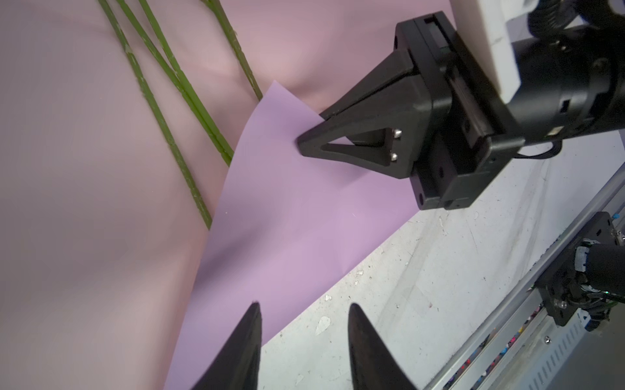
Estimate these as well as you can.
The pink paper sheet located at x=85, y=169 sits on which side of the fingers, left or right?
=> left
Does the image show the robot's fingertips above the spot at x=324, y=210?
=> no
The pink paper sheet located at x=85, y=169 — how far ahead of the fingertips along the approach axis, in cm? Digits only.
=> 8.7
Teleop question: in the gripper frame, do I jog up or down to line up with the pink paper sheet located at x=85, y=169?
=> up
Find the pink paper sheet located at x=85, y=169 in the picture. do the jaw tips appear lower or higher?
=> lower
